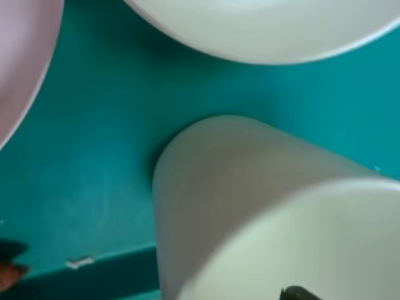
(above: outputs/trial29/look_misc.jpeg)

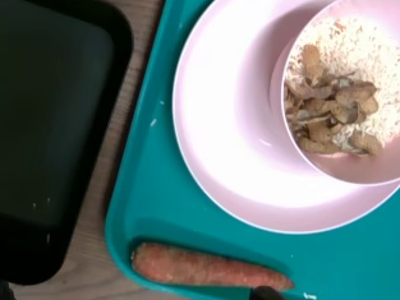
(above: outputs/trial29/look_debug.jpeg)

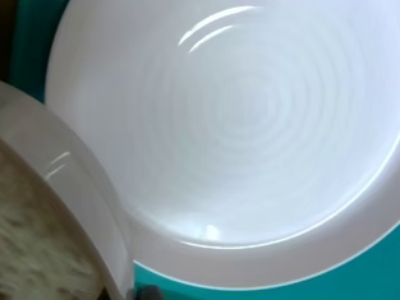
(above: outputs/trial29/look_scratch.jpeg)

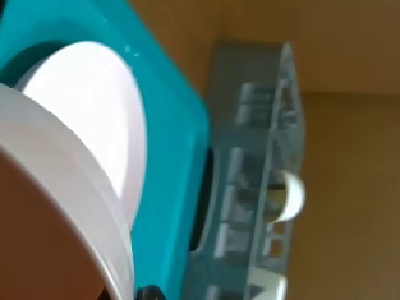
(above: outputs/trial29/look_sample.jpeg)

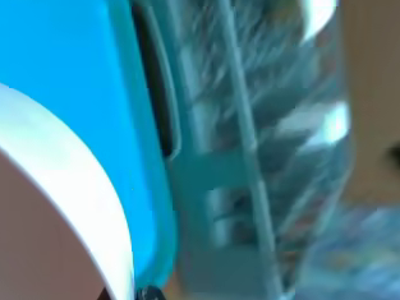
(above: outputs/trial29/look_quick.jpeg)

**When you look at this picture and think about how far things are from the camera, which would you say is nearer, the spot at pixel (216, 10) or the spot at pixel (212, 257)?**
I'd say the spot at pixel (216, 10).

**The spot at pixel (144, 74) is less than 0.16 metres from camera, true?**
no

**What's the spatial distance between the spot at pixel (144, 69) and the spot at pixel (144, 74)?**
Somewhere around 0.005 metres.

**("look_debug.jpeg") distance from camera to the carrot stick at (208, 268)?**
I'd estimate 0.297 metres.

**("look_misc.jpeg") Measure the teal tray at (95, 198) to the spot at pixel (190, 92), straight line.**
It comes to 0.058 metres.

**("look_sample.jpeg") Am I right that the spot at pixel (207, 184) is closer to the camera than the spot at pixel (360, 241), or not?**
yes

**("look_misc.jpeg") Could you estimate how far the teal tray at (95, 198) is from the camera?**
Its depth is about 0.168 metres.

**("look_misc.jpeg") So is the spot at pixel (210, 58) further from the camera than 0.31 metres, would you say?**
no

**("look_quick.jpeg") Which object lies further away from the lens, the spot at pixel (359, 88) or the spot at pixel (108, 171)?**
Farther: the spot at pixel (359, 88)

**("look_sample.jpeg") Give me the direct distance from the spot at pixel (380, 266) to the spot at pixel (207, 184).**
Looks like 0.674 metres.

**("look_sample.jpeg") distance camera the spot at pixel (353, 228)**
1.091 metres or so.

